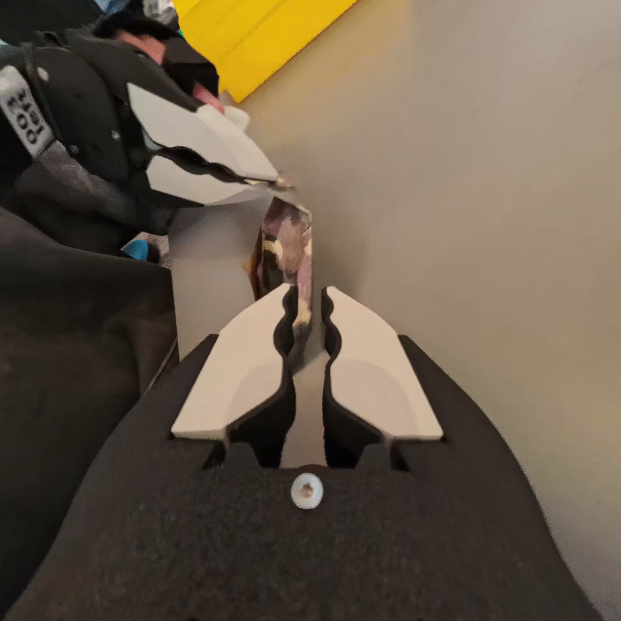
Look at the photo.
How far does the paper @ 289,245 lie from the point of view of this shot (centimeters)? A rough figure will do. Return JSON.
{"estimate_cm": 18}
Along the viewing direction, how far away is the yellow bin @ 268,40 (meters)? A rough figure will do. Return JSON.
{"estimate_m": 0.33}
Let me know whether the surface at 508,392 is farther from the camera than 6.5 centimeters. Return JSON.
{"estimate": true}
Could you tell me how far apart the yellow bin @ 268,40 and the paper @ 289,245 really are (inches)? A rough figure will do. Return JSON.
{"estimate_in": 13}
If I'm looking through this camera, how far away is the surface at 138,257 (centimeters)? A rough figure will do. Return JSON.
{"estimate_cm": 97}
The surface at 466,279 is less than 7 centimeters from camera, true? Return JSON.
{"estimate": false}
